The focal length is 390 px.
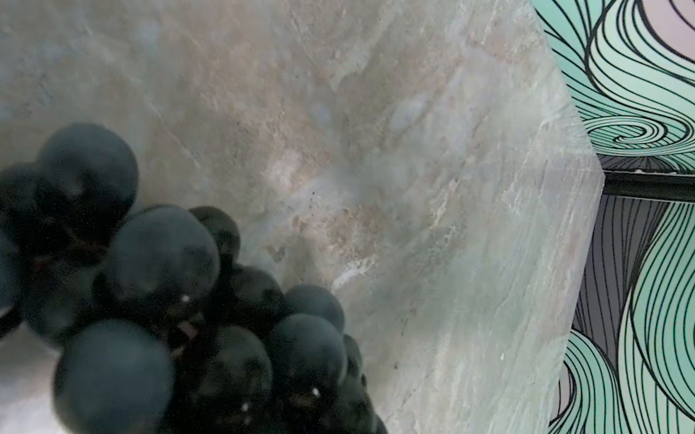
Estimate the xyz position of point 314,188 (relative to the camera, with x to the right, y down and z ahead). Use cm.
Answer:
(-1.5, -1.0, 15.8)

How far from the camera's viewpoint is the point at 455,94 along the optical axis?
24.7 cm

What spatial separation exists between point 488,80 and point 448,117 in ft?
0.18

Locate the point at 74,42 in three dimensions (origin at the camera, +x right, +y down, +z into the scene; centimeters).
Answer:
(-6.4, -3.8, 8.3)

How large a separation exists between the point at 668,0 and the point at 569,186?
7.50 inches

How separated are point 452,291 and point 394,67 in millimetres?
154

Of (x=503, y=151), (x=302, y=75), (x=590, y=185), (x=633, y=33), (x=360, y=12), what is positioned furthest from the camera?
(x=590, y=185)

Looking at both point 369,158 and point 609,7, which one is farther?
point 609,7

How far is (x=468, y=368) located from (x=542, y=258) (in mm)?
186

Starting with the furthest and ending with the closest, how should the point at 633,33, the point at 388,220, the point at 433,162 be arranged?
the point at 633,33, the point at 433,162, the point at 388,220

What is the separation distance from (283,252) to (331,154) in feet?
0.14

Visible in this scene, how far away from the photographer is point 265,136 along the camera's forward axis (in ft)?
0.44

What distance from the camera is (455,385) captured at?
0.32 m

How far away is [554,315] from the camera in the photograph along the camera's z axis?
0.56 meters

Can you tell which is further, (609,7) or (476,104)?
(609,7)

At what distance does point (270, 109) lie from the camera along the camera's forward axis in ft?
0.44

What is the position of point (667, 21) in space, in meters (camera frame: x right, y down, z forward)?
(0.250, -0.147, 0.380)

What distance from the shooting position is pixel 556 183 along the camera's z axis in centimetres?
46.2

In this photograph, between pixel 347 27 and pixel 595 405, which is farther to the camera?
pixel 595 405

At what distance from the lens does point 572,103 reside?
0.46 metres

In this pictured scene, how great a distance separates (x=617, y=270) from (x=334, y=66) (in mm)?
708

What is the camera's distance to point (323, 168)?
16.1 centimetres

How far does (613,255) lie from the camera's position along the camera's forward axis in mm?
719
